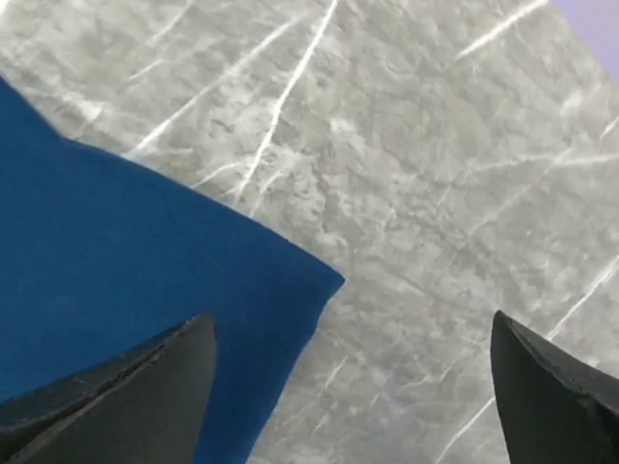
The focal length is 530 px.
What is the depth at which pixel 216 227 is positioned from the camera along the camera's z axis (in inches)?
8.25

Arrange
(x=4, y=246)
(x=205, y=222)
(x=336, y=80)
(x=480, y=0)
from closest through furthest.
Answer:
(x=4, y=246) → (x=205, y=222) → (x=336, y=80) → (x=480, y=0)

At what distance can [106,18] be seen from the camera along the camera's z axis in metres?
0.20

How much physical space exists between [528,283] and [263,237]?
14.4 centimetres

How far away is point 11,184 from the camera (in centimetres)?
18.5

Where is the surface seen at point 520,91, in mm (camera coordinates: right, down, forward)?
(106, -71, 261)

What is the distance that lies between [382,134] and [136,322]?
0.420 feet

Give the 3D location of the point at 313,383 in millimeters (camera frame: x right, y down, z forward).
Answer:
(2, 66, 230)

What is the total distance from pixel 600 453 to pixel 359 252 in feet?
0.55

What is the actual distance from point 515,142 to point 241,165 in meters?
0.14

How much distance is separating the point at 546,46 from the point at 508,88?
1.33 inches

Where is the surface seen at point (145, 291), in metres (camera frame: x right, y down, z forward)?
(-0.059, 0.022, 0.199)

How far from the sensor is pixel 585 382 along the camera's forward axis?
8.9 cm

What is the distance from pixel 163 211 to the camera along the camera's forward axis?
0.20 meters

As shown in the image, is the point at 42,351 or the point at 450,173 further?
the point at 450,173

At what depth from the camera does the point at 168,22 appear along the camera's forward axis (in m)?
0.21

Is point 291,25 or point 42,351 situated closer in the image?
point 42,351

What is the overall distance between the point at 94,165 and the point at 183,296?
0.181 ft

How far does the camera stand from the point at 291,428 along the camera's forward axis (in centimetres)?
22.8

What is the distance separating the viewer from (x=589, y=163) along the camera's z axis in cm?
27.8

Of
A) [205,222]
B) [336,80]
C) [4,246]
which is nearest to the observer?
[4,246]

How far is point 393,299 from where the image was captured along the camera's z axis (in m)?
0.24

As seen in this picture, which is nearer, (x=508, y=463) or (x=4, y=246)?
(x=4, y=246)
